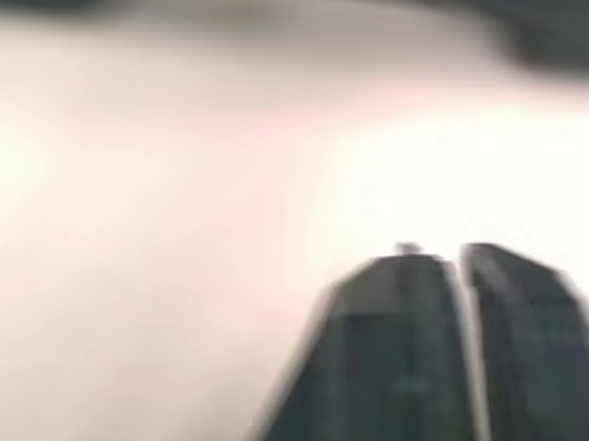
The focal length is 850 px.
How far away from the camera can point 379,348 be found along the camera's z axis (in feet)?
0.239

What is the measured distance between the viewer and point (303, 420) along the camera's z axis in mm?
68

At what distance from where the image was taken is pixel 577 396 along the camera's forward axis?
67 millimetres

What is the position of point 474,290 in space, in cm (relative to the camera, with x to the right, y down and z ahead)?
(1.8, 0.7, 8.3)

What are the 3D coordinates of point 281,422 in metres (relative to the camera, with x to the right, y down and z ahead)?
(-0.001, 0.016, 0.069)

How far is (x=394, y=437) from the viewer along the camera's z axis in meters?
0.065

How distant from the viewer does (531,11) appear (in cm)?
17.5

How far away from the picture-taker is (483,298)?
0.262ft

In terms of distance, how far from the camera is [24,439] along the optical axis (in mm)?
138

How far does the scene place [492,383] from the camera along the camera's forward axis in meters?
0.072

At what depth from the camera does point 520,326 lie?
0.239 ft
